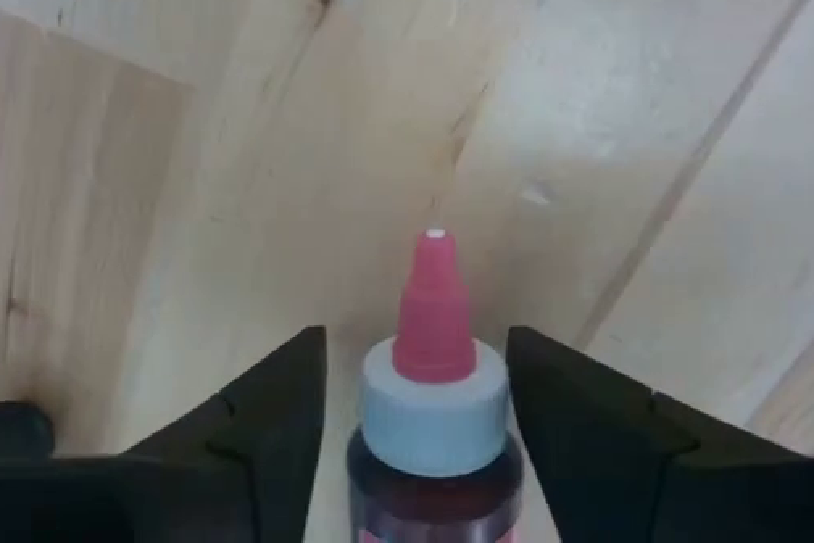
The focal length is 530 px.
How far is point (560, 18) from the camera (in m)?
0.09
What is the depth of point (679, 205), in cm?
10.3
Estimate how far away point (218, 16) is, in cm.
9.3
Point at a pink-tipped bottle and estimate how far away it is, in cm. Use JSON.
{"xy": [436, 463], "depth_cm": 8.8}
